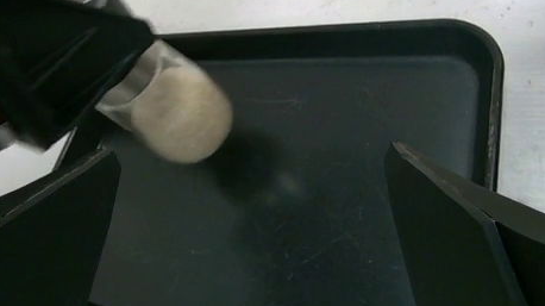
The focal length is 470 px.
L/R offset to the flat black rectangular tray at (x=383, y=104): Right: 3.4 in.
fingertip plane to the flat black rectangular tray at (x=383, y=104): 4.7 in.
